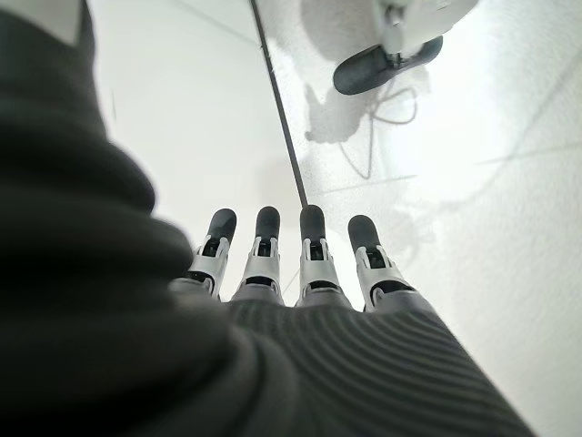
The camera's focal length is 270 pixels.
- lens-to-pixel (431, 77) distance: 0.441 m.
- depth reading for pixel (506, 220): 0.449 m.
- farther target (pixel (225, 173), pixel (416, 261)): Pixel (416, 261).
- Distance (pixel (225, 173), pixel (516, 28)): 0.474 m.
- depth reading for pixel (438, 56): 0.429 m.
